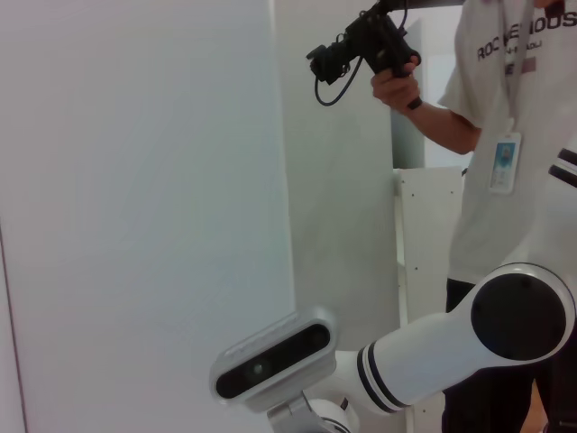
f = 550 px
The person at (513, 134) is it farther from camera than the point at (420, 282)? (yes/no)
No.

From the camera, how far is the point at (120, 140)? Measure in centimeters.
The camera is 72.1 cm from the point at (120, 140).

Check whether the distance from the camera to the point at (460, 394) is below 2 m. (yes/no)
Yes.

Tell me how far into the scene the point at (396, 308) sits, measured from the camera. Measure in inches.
73.5 in or so.

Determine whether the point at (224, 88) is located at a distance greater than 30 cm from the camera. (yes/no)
Yes.

